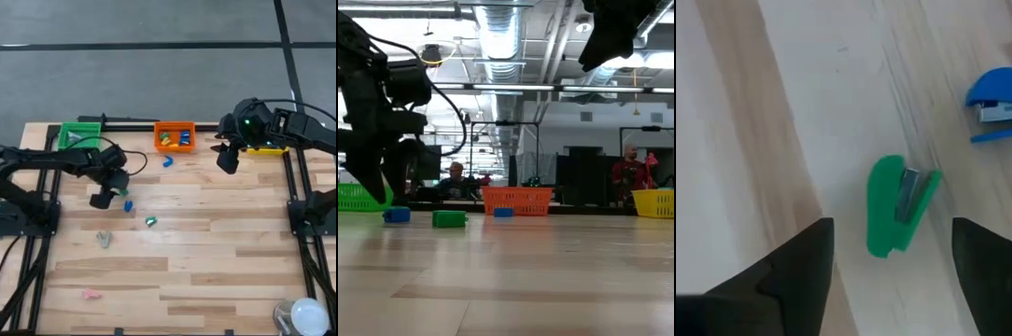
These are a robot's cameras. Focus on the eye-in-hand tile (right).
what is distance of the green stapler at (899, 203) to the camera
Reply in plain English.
The green stapler at (899, 203) sits 0.120m from the camera.
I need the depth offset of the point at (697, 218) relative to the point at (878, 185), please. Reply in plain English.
Relative to the point at (878, 185), the point at (697, 218) is further back by 0.031m.
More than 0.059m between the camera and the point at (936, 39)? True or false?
True
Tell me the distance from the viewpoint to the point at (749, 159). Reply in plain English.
From the viewpoint of this photo, the point at (749, 159) is 0.146m away.
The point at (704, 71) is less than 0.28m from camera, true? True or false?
True
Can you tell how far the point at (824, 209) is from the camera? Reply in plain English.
The point at (824, 209) sits 0.139m from the camera.
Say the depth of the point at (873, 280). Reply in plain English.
The distance from the camera to the point at (873, 280) is 0.135m.
